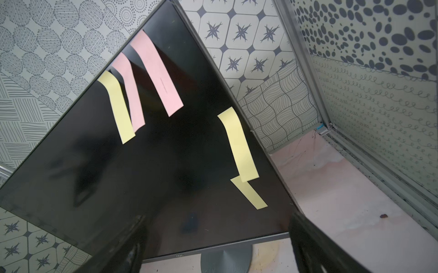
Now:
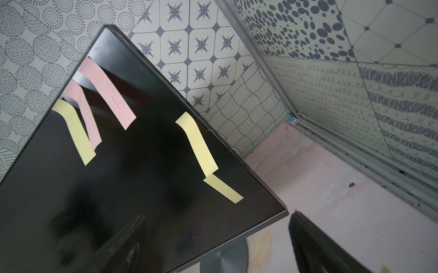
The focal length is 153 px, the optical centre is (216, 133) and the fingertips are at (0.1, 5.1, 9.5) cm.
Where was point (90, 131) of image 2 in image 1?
[133, 110]
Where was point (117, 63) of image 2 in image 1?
[172, 43]
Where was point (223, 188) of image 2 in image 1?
[249, 192]
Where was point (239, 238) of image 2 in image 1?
[248, 242]
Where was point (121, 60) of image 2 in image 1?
[177, 41]
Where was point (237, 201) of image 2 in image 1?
[260, 208]
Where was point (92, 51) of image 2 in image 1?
[147, 24]
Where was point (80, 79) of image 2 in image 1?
[129, 53]
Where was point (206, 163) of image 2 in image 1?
[245, 167]
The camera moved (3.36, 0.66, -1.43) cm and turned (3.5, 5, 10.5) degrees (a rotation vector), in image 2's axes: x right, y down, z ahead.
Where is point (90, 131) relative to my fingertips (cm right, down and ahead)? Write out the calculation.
Match in image 1: (133, 110)
Lens distortion: small
Without the rotation = (133, 110) rotated by (-3.5, -5, -10.5) degrees = (113, 136)
Disparity in x = 113 - 90 = 23 px
Pixels from centre = 113 - 216 = -103 px
Depth = (focal length * move right - pixels from centre * move ahead) / disparity = (153 * 3.36 - (-103) * (-1.43)) / 23 = (514.08 - 147.29) / 23 = 366.79 / 23 = 15.9 cm
Right of the camera = (x - centre x) * depth / focal length = (90 - 216) * 15.9 / 153 = -13.1 cm
Down from the camera = (y - centre y) * depth / focal length = (131 - 133) * 15.9 / 153 = -0.2 cm
Offset = (right, down, depth) - fingertips = (-13.1, -0.2, 15.9) - (0.1, 5.1, 9.5) = (-13.2, -5.3, 6.4) cm
Between the fingers? no
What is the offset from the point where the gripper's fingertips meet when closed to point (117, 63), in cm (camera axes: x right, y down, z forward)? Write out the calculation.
Match in image 1: (172, 43)
Lens distortion: small
Without the rotation = (172, 43) rotated by (-3.5, -5, -10.5) degrees = (144, 63)
Disparity in x = 144 - 117 = 27 px
Pixels from centre = 144 - 216 = -72 px
Depth = (focal length * move right - pixels from centre * move ahead) / disparity = (153 * 3.36 - (-72) * (-1.43)) / 27 = (514.08 - 102.96) / 27 = 411.12 / 27 = 15.2 cm
Right of the camera ~ -9.9 cm
Down from the camera ~ -6.5 cm
Offset = (right, down, depth) - fingertips = (-9.9, -6.5, 15.2) - (0.1, 5.1, 9.5) = (-10.0, -11.6, 5.7) cm
Between the fingers? no
